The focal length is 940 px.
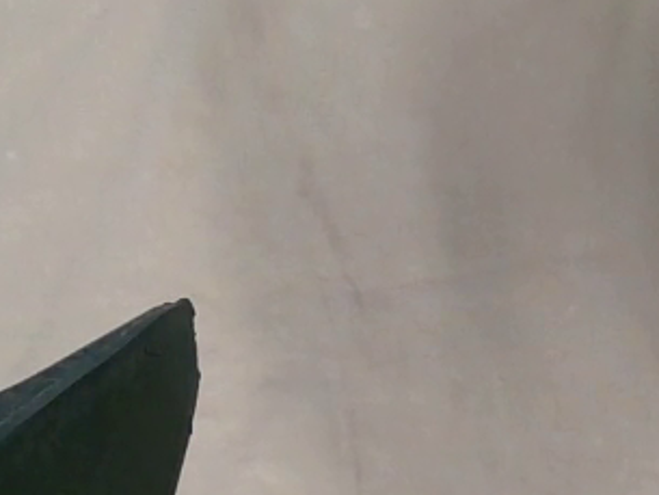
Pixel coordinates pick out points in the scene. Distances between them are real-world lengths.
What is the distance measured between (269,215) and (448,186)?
0.055m

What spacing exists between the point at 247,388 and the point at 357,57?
102 mm

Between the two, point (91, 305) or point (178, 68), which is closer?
point (178, 68)

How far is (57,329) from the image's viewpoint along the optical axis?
31.1 cm

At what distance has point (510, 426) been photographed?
24.5 cm

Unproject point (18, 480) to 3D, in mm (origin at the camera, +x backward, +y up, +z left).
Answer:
(-99, -24, 31)

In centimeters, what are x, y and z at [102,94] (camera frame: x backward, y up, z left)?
(-28.8, 4.5, 6.5)

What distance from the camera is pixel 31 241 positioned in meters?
0.309

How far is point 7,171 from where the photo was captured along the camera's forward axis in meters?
0.309

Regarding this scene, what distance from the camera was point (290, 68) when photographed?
0.259m

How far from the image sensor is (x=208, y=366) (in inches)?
11.26

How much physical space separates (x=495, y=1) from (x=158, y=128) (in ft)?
0.350

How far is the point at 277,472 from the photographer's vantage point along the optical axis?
0.281 m

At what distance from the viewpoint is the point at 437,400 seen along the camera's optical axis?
25.4 cm

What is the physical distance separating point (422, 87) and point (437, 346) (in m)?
0.069

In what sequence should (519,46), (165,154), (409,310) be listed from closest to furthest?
(519,46) < (409,310) < (165,154)

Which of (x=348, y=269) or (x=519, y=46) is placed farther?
(x=348, y=269)

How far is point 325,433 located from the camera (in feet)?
0.891

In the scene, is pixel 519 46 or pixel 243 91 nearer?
pixel 519 46

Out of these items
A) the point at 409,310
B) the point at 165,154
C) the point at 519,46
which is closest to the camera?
the point at 519,46

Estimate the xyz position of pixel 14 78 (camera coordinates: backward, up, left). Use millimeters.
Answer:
(-302, 51, 94)

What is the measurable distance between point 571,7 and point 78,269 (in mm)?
170

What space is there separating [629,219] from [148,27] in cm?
14.6
